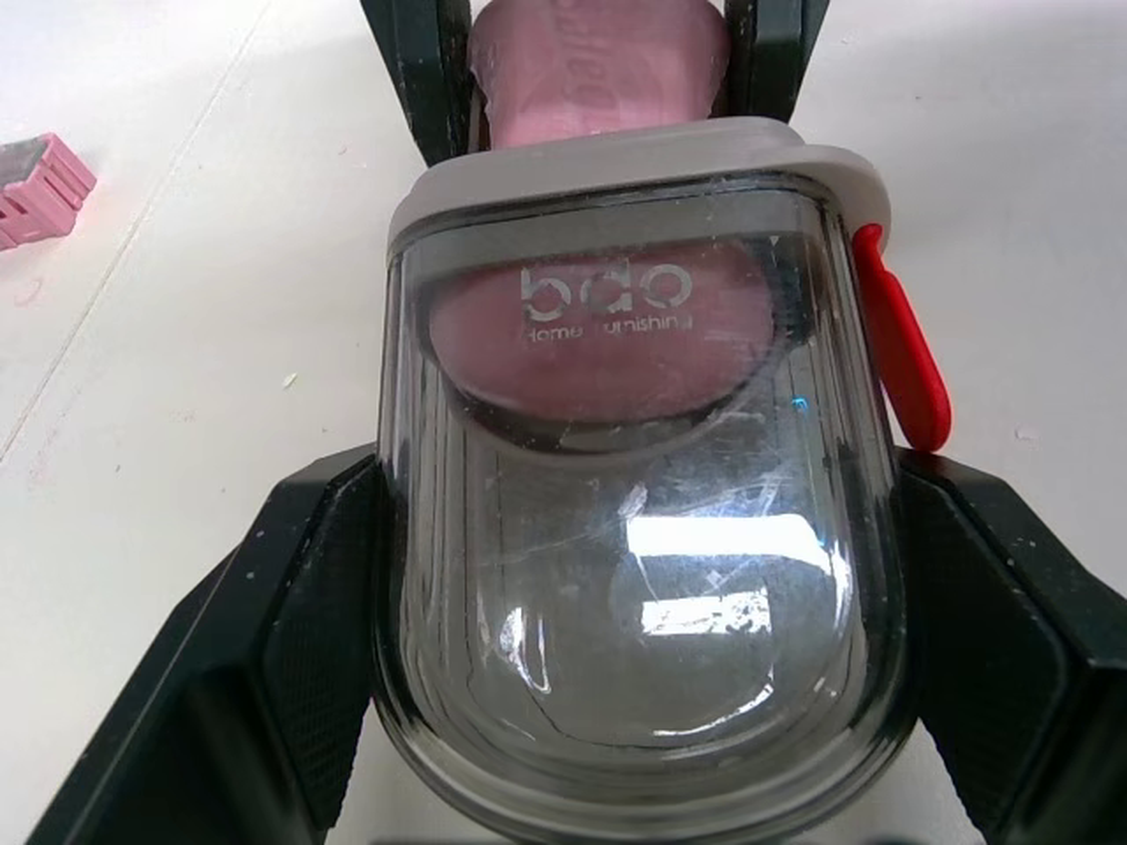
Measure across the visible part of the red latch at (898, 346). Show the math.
Physical size ≈ 3.1 cm
Edge pixels: (854, 239), (940, 449)
Apparent size = √((940 − 854)² + (449 − 239)²) = 227 px
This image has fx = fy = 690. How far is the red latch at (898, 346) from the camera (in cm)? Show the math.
Distance from the camera = focal length × physical size / apparent size = 690 × 3.1 / 227 = 9.4 cm
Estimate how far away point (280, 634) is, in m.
0.061
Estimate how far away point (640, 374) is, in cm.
8.6
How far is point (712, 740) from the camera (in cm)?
7.2
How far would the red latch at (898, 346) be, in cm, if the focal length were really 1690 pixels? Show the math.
Distance from the camera = focal length × physical size / apparent size = 1690 × 3.1 / 227 = 23.1 cm
